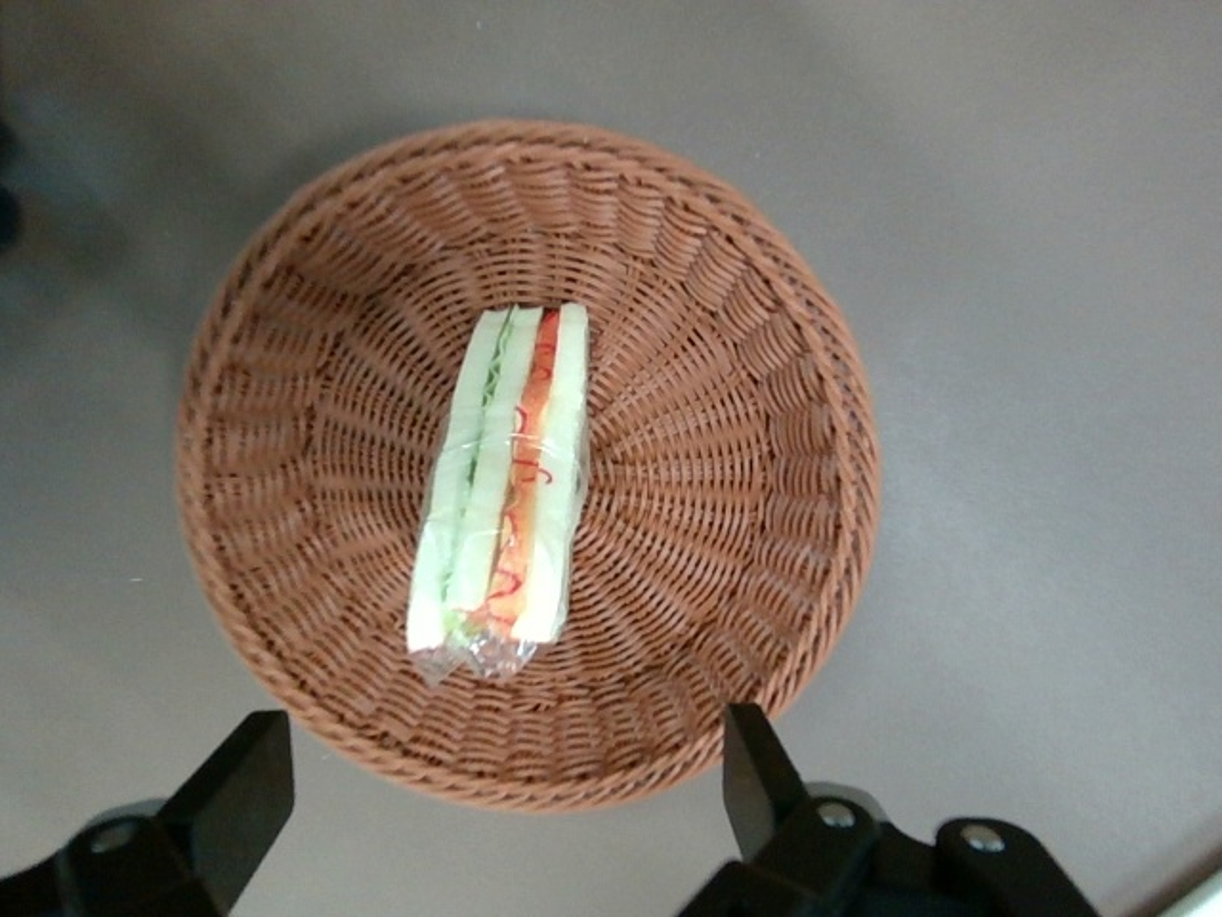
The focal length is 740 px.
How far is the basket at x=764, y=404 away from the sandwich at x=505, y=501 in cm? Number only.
13.9
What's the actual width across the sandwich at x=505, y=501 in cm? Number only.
5.5
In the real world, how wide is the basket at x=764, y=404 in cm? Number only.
29.1
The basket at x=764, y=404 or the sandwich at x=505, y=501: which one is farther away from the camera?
basket
